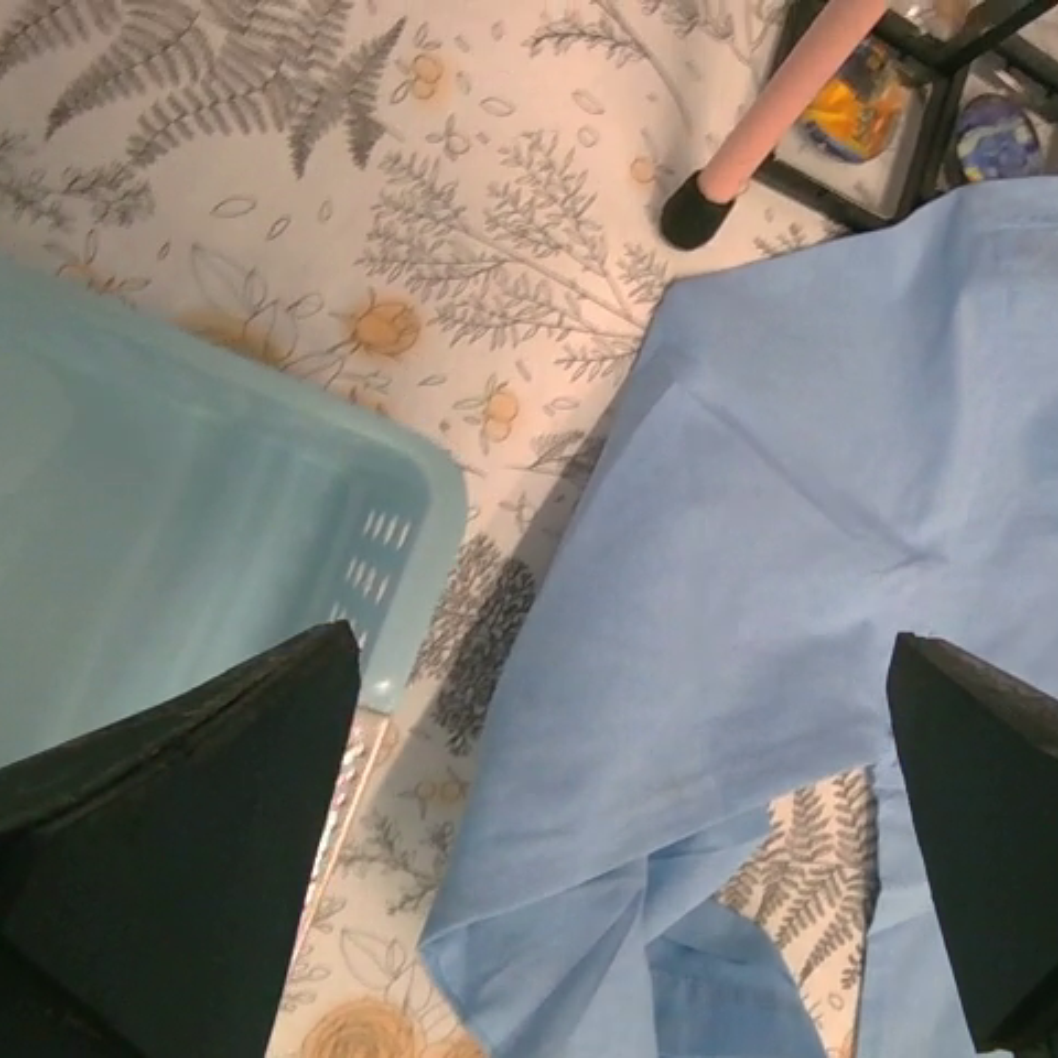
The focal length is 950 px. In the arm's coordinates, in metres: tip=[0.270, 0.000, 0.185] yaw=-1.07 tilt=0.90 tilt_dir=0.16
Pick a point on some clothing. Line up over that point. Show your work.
Clothing: pixel (1043, 430)
Where the gripper would land: (423, 575)
Gap right in the picture ≈ 0.243 m
Gap up in the picture ≈ 0.053 m
Picture right, in the arm's axes = (cos(yaw), sin(yaw)) = (cos(-1.07), sin(-1.07)) = (0.480, -0.877)
Picture up, in the arm's axes = (-sin(yaw), cos(yaw)) = (0.877, 0.480)
Move = gap right × picture right + gap up × picture up = 0.243 × (0.480, -0.877) + 0.053 × (0.877, 0.480) = (0.163, -0.188) m
Target = tip + move = (0.270, 0.000) + (0.163, -0.188) = (0.433, -0.188) m
Distance to move = √(0.163² + (-0.188)²) = 0.249 m
Lined up already (within 0.02 m)? 0.249 ≥ 0.02, so no
